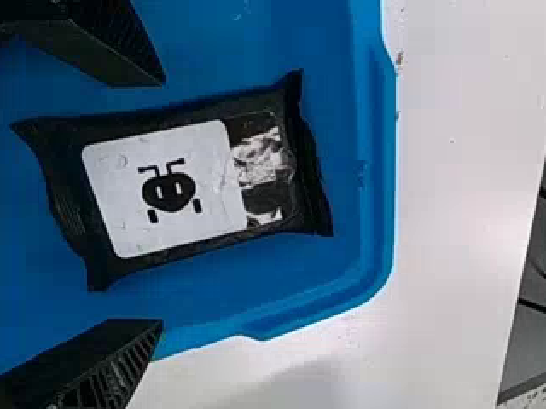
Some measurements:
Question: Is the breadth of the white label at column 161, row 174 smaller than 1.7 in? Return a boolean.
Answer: false

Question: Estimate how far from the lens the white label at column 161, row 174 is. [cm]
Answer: The white label at column 161, row 174 sits about 18.4 cm away.

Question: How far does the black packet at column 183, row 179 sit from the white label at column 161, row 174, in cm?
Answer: Close to 1.1 cm.

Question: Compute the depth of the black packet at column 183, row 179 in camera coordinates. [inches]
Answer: The camera is 7.4 in from the black packet at column 183, row 179.

